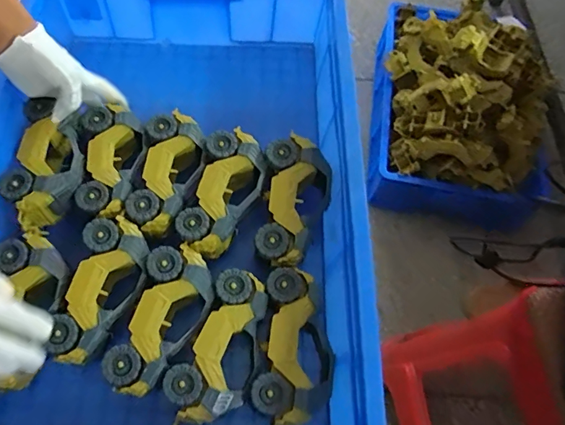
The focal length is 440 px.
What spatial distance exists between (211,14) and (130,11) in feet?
0.378

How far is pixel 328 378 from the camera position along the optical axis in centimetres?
45.4

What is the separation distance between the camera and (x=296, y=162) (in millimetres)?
526

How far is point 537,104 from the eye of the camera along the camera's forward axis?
3.610ft

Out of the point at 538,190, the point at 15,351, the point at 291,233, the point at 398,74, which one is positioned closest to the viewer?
the point at 15,351

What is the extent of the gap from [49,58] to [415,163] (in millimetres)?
799

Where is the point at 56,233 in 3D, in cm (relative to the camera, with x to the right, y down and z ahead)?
(-26.6, 2.6, 48.7)

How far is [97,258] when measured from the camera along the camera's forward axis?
445 millimetres

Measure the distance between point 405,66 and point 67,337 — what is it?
1008 mm

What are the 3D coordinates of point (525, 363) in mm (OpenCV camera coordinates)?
(282, 181, 554)

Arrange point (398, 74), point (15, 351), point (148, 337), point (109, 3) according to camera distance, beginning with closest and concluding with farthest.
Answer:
point (15, 351)
point (148, 337)
point (109, 3)
point (398, 74)

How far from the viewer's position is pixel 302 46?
0.667 meters

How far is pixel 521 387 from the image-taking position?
0.566 meters

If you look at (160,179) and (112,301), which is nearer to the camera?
(112,301)

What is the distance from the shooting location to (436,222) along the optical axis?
1.095m

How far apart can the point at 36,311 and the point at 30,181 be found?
0.540 ft

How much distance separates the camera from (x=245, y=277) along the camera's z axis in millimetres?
460

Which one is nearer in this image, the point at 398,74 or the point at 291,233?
the point at 291,233

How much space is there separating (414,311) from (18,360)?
34.81 inches

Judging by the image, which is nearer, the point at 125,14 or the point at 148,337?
the point at 148,337

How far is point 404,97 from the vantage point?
1111 mm

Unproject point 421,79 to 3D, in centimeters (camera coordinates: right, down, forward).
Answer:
(31.4, -30.5, 110.8)

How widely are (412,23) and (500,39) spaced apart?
0.771ft
